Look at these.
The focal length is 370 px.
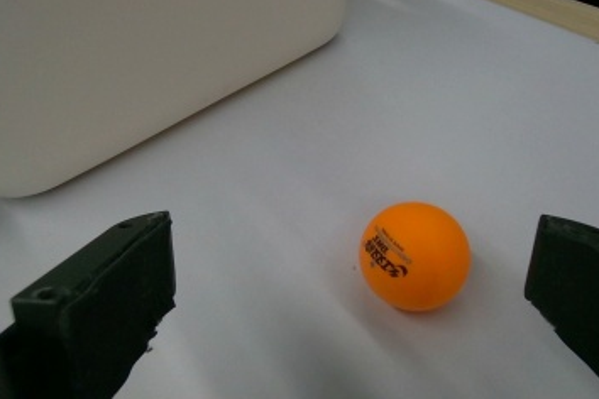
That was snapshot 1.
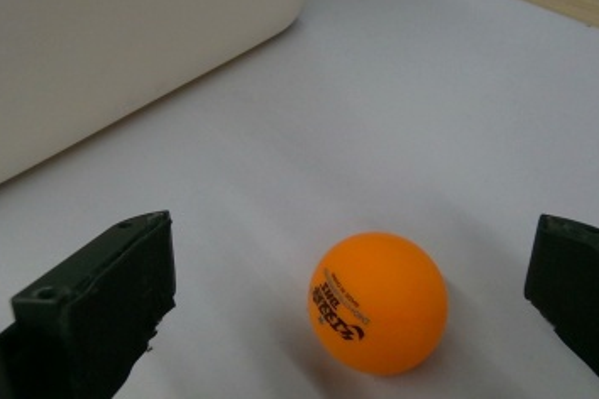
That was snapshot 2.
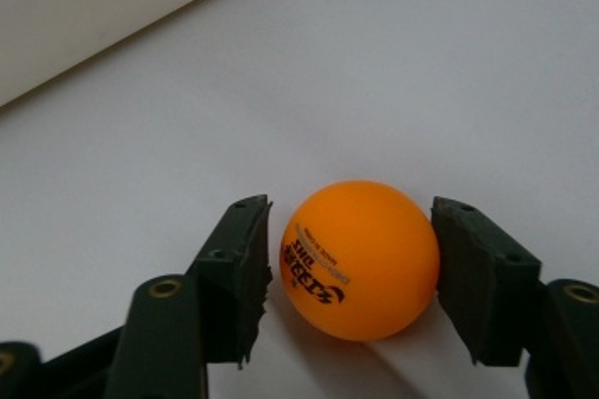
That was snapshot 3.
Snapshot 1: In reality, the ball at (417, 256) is 3.8 cm wide.
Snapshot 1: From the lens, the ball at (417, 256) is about 12.1 cm away.
